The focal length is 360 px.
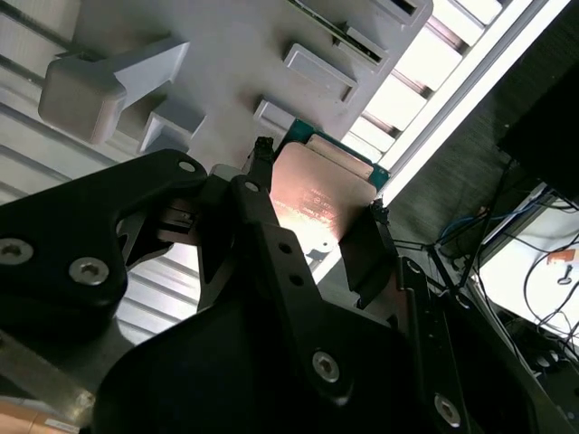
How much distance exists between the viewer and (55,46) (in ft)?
0.904

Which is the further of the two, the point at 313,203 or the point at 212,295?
the point at 313,203

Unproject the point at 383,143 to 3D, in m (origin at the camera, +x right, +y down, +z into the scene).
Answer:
(0.083, -0.063, 0.314)

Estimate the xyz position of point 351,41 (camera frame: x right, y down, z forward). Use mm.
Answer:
(44, -120, 245)

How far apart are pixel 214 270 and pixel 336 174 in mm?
62

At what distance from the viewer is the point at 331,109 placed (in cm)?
29.1

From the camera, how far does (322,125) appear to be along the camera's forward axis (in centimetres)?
29.7

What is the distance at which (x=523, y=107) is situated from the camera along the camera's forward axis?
1.130 m

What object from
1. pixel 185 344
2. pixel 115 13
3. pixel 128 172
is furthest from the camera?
pixel 115 13

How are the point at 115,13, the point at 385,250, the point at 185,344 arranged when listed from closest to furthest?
1. the point at 185,344
2. the point at 385,250
3. the point at 115,13

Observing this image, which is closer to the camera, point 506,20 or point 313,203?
point 313,203

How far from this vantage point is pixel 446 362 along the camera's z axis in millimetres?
79

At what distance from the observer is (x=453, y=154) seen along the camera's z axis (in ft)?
4.026

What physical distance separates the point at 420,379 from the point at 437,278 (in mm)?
1285

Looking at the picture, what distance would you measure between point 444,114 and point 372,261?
22.2cm

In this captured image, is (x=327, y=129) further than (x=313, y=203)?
Yes

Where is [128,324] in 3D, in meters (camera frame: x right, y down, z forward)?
(-0.196, 0.134, 0.441)

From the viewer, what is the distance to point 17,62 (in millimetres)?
282

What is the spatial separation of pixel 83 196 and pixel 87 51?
25.3 centimetres

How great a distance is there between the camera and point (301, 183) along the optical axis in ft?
0.461

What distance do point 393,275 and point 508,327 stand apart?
185.9cm

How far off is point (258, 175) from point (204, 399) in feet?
0.256

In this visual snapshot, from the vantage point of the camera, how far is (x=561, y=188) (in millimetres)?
917
